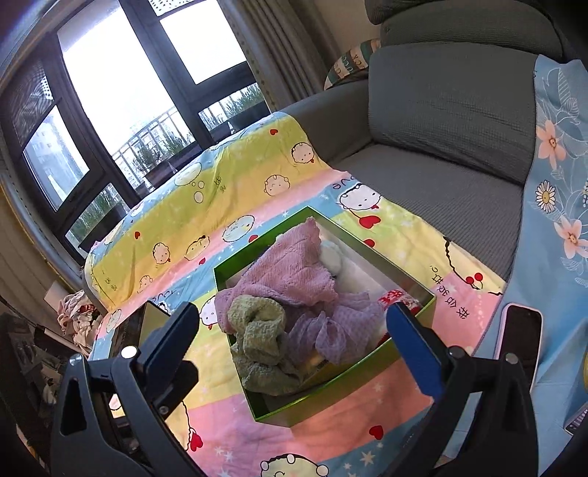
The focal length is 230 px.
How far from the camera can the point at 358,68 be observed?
0.69m

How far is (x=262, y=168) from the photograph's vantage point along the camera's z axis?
640 millimetres

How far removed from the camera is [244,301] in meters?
0.17

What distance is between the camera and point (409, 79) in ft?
1.48

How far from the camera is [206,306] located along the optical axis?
412mm

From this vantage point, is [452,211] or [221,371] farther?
[452,211]

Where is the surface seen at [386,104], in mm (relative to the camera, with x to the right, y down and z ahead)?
(275, -411, 552)

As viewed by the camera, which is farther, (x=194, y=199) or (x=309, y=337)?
(x=194, y=199)

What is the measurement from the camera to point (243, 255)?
374mm

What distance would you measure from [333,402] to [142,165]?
1.50 metres

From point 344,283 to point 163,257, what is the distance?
595 mm

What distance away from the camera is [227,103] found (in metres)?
1.12

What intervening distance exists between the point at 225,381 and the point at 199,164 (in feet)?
2.11

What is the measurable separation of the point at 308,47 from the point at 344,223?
104.1 cm

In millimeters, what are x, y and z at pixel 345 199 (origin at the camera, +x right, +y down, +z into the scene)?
(110, -89, 486)

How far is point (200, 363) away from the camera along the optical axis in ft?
1.02

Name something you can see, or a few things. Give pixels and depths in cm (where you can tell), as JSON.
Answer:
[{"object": "lilac cloth", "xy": [338, 323], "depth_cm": 18.4}, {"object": "pink towel", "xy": [294, 264], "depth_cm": 23.7}, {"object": "crumpled green towel", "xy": [261, 338], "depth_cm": 15.0}, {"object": "phone", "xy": [522, 338]}, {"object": "green open box", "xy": [342, 389], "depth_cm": 17.4}, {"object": "blue floral cloth", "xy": [559, 220]}]
